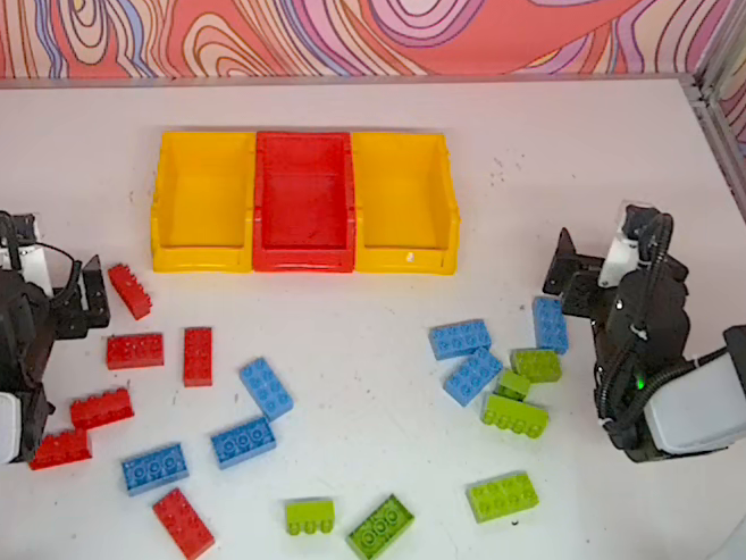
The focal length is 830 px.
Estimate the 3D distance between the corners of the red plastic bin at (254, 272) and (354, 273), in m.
0.120
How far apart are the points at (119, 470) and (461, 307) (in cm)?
43.1
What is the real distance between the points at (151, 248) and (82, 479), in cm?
26.9
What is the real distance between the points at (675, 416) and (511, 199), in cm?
46.1
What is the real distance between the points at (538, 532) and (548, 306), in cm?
25.2
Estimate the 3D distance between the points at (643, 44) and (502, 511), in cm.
75.6
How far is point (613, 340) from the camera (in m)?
0.779
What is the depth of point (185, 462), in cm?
87.3
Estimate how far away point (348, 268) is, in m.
0.995
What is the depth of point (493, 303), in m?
0.999
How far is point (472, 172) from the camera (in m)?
1.156
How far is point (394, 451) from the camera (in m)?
0.889
